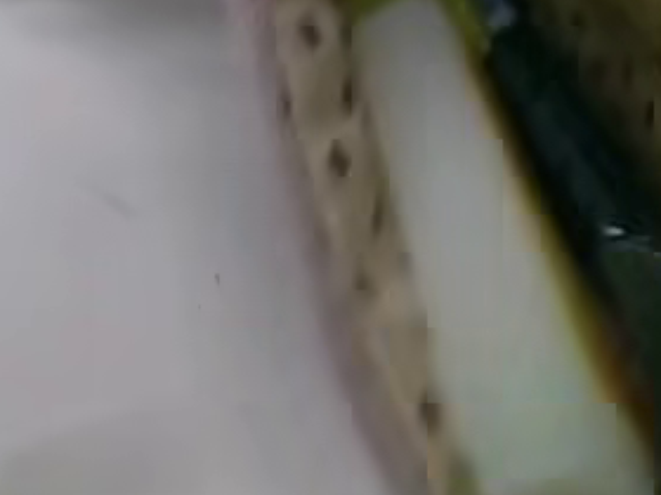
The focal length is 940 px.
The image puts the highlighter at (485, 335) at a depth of 0.127 m.
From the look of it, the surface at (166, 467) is 0.128 m from the camera.
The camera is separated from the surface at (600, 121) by 0.138 m.
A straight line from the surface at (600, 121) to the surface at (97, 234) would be 0.074 m long.
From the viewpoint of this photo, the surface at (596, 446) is 0.116 m away.
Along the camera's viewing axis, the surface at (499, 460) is 0.118 m out.
